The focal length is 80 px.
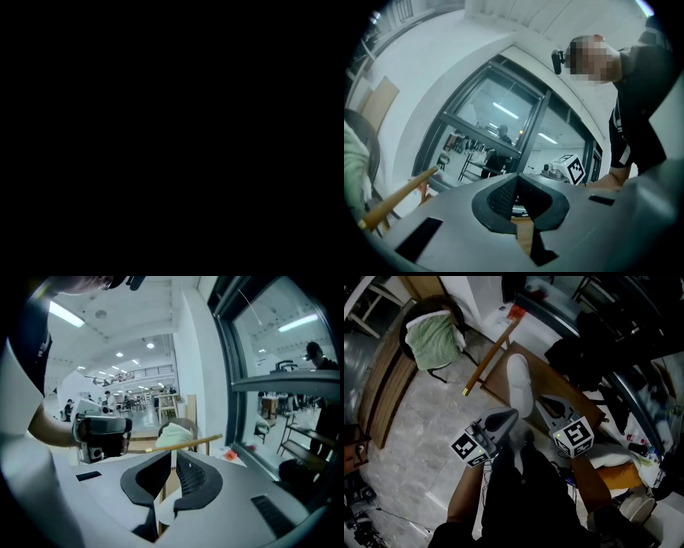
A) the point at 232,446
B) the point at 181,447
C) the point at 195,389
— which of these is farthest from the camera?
the point at 195,389

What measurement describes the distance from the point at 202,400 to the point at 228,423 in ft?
1.18

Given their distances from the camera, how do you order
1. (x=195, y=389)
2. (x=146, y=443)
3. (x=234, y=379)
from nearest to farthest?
(x=234, y=379)
(x=195, y=389)
(x=146, y=443)

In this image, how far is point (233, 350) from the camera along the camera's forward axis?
21.09 inches

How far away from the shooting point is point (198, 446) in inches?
40.38

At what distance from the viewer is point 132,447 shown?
1441mm

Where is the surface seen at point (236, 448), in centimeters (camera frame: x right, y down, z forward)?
(67.0, 39.6, 66.7)

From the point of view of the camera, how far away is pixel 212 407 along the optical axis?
0.71 metres

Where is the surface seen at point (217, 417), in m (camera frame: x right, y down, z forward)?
(0.429, 0.055, 0.724)

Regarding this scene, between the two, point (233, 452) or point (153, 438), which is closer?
point (233, 452)

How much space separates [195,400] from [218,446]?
63.1 cm

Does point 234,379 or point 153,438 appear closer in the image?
point 234,379

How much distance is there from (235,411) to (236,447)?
383mm

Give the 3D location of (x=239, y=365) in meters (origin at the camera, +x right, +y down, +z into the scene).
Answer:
(0.624, -0.430, 0.558)

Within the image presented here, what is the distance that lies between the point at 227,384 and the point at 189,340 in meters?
0.77

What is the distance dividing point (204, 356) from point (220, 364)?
0.536 ft

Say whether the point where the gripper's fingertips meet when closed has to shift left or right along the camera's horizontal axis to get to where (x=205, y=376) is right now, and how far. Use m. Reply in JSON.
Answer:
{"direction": "right", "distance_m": 0.293}

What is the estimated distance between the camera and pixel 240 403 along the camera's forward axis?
2.217ft

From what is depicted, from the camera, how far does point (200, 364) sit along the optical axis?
2.089ft

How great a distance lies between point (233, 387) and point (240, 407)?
9.55 inches

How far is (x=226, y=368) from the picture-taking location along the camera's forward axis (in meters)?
0.62

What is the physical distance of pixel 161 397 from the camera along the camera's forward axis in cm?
200.4

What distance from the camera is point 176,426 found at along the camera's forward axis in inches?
44.61

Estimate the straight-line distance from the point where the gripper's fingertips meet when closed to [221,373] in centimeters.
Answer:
81.2

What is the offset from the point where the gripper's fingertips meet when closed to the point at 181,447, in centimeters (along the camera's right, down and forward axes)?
(4.6, 11.7, 24.6)

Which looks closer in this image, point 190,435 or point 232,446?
point 232,446

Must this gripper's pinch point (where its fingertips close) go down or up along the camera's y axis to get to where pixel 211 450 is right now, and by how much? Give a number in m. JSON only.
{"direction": "down", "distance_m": 0.398}
